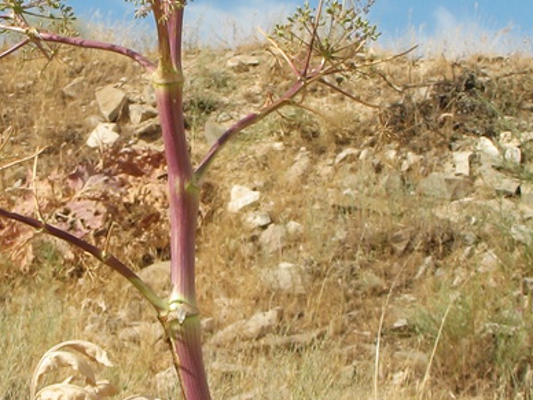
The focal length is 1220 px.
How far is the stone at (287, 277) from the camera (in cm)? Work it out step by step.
Edge pixels: (261, 277), (308, 277)
True size ~ 31.4 cm
Size in the image = 308 - 261 = 47 px
Depth = focal length * true size / size in the image = 1220 * 31.4 / 47 = 815.1 cm
